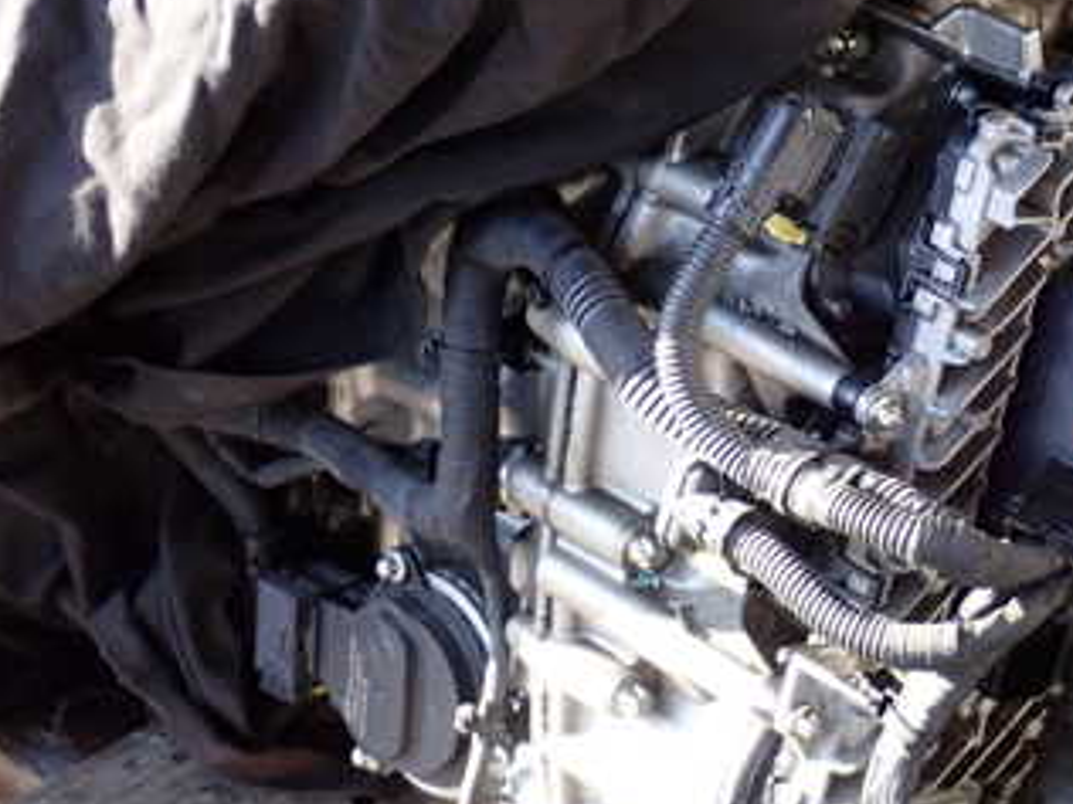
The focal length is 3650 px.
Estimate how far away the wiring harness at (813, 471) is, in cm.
117.0
